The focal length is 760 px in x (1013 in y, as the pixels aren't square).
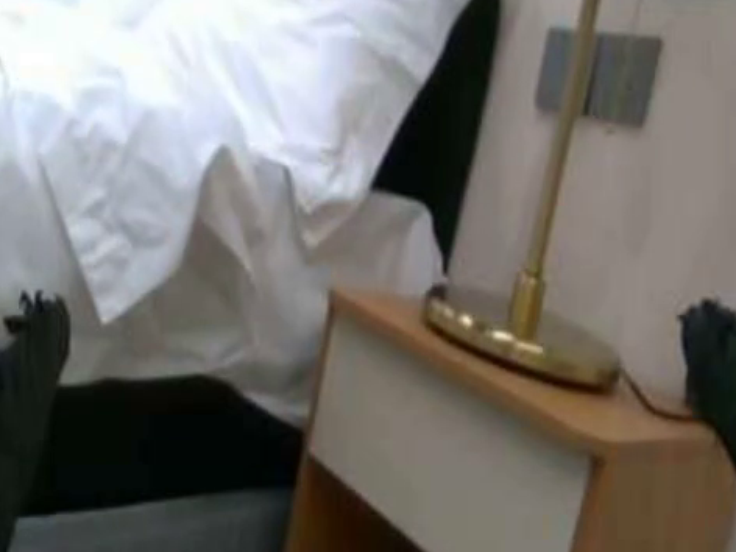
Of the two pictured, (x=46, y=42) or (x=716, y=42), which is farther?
(x=716, y=42)

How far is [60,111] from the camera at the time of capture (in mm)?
725

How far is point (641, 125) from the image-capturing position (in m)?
1.045

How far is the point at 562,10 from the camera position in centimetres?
113.9

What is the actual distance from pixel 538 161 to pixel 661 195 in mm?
188

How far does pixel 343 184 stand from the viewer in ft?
3.368

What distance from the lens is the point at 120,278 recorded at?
2.350 feet

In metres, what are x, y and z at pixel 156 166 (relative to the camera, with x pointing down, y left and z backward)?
(-0.078, 0.203, -0.720)

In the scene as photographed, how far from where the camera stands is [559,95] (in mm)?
1129

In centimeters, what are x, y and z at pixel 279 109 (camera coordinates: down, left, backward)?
(-17.1, 12.3, -105.8)

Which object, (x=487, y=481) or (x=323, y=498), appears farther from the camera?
(x=323, y=498)

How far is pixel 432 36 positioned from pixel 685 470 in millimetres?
601

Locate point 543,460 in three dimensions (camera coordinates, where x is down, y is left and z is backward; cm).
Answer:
(12.8, -16.0, -70.3)

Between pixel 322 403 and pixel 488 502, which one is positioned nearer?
pixel 488 502

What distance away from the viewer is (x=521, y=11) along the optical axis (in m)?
1.190

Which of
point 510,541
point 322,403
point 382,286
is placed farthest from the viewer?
point 382,286

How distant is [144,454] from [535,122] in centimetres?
66.6

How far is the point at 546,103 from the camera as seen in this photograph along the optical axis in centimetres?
114.4

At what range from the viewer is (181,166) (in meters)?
0.722

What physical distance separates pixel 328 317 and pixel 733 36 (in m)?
0.559

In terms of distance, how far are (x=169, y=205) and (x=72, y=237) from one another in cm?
9.5

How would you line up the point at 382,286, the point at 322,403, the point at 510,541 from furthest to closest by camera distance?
the point at 382,286 > the point at 322,403 > the point at 510,541

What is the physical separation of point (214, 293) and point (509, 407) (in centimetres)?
31.7
